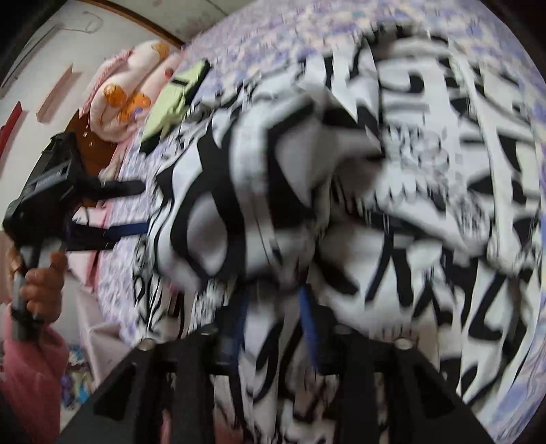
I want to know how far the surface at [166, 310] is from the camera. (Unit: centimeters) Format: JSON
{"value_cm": 27.8}
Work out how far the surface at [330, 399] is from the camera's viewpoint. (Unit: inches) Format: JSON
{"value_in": 4.9}
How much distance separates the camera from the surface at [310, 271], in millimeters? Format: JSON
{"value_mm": 158}
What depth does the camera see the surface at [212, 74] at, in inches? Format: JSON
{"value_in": 17.1}
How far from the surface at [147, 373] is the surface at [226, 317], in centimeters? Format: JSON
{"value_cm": 4.6}
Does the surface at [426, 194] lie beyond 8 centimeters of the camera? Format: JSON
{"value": true}
